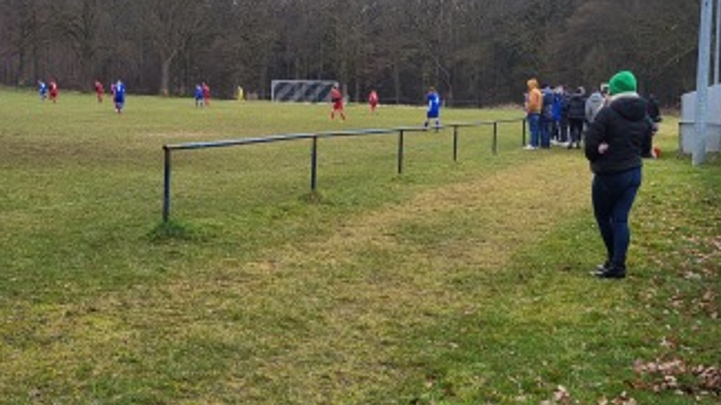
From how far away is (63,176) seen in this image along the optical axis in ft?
53.8

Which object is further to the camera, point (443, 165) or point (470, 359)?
point (443, 165)

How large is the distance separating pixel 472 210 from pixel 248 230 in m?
3.92

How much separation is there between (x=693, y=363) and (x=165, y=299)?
4.09 meters

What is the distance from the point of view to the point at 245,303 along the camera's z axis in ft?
25.9

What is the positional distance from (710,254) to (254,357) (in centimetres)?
646

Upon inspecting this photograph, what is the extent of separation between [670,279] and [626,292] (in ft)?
2.92

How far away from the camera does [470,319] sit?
25.3 feet

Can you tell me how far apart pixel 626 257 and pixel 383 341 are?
4308 mm

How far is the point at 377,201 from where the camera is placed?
1457 centimetres

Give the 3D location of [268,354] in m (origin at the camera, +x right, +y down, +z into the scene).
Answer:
(-0.64, 1.05, 6.50)

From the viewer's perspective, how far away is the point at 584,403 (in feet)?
19.0

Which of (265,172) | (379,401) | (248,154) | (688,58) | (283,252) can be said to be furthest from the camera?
(688,58)

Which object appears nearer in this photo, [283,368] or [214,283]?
[283,368]

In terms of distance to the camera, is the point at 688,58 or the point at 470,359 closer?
the point at 470,359

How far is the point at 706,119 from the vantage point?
22840mm

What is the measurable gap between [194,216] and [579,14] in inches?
2842

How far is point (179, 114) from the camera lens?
141 feet

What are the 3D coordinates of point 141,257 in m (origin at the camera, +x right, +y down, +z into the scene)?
(-2.28, 0.57, 9.64)

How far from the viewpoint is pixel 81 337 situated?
6634mm

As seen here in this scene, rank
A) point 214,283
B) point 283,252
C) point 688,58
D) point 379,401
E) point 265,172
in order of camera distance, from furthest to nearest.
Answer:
point 688,58 > point 265,172 > point 283,252 > point 214,283 > point 379,401

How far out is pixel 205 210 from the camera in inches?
513

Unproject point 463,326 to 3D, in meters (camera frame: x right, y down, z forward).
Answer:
(0.79, 0.95, 7.49)
